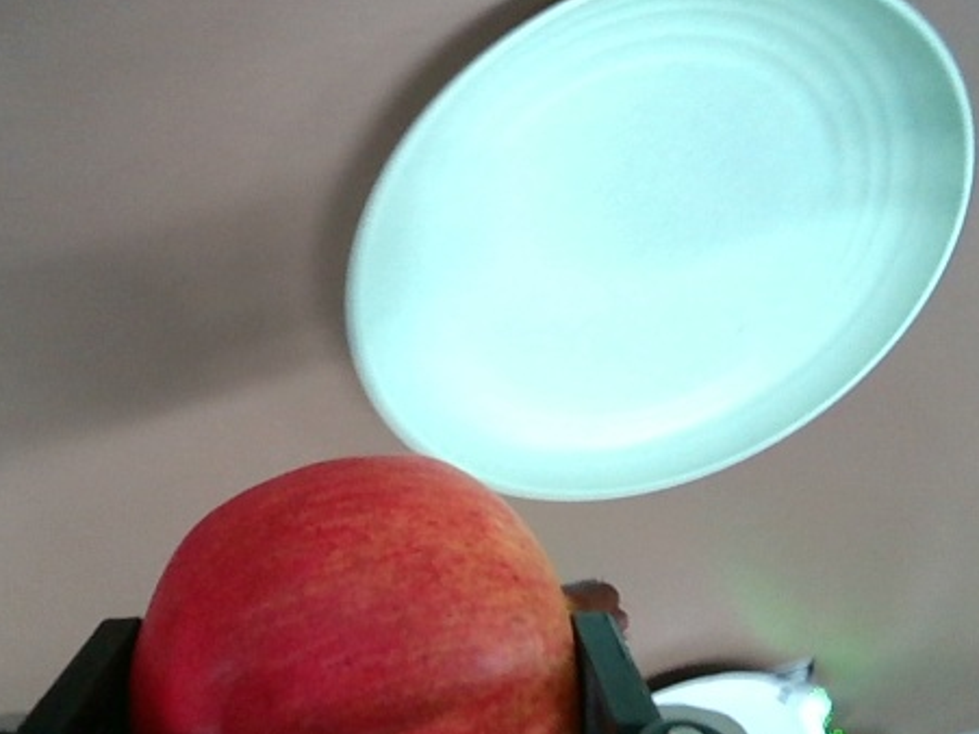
Q: how far between the red fruit at (357, 667) and the plate at (676, 211)
[inches] Answer in JSON.
A: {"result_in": 9.2}
Q: Hey, how wide's the plate? [inches] Answer in JSON.
A: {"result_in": 8.8}
Q: What's the camera's distance to the plate? [inches] Answer in JSON.
A: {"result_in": 12.1}
